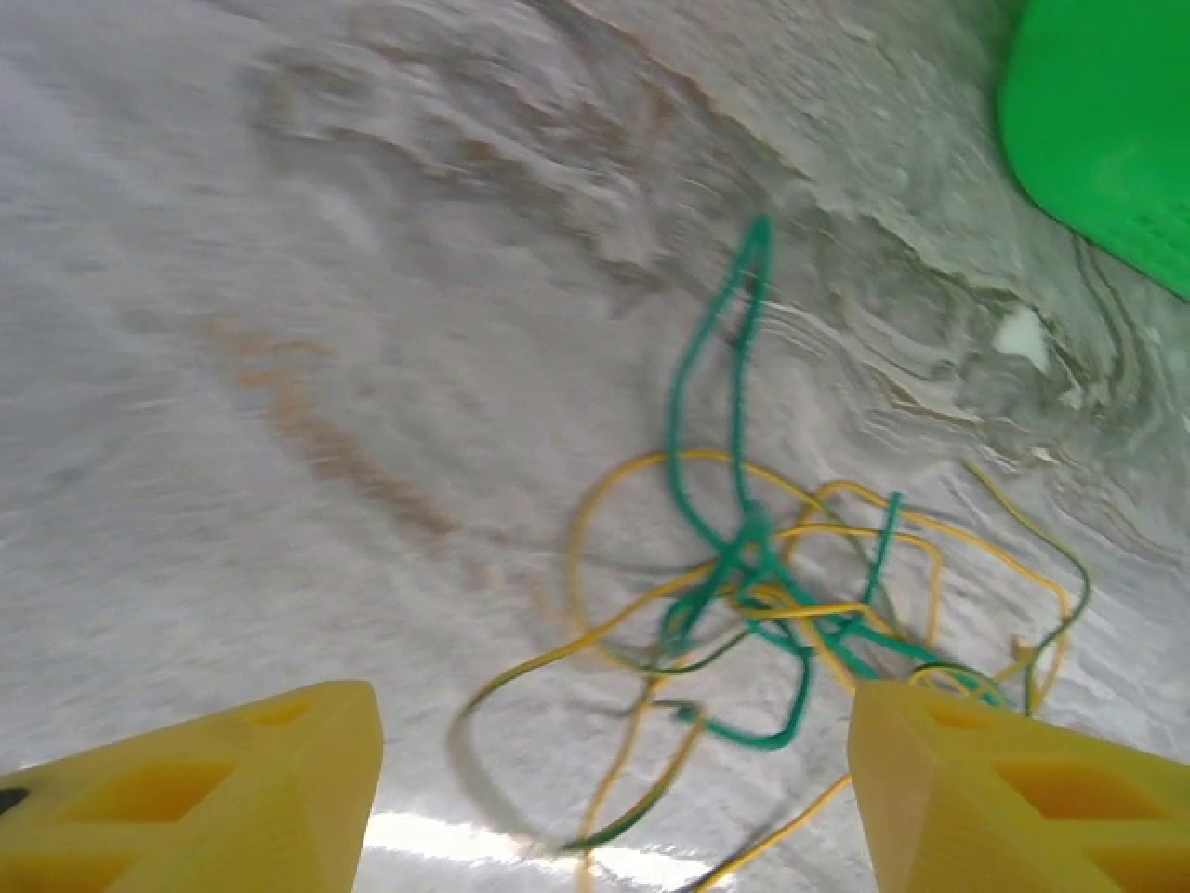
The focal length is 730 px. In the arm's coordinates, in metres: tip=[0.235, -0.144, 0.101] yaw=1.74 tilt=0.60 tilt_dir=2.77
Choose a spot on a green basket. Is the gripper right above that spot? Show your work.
Green basket: at (1097, 79)
Going straight down, the gripper lands at: (494, 615)
Offset right in the picture ≈ 0.140 m
Offset up in the picture ≈ 0.129 m
Picture right, in the arm's axes = (cos(yaw), sin(yaw)) = (cos(1.74), sin(1.74)) = (-0.168, 0.986)
Picture up, in the arm's axes = (-sin(yaw), cos(yaw)) = (-0.986, -0.168)
Move = offset right * picture right + offset up * picture up = 0.140 * (-0.168, 0.986) + 0.129 * (-0.986, -0.168) = (-0.151, 0.116) m
Target = tip + move = (0.235, -0.144) + (-0.151, 0.116) = (0.084, -0.028) m
Length of the move = sqrt((-0.151)^2 + 0.116^2) = 0.190 m
Lined up (within 0.02 m)? 0.190 >= 0.02, so no
